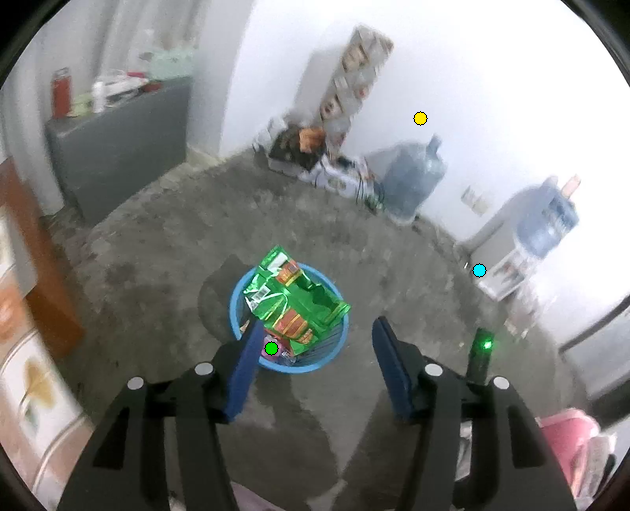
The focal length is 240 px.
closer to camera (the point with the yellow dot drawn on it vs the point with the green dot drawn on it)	the point with the green dot drawn on it
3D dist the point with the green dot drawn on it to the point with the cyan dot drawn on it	1289 mm
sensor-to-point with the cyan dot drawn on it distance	1213 mm
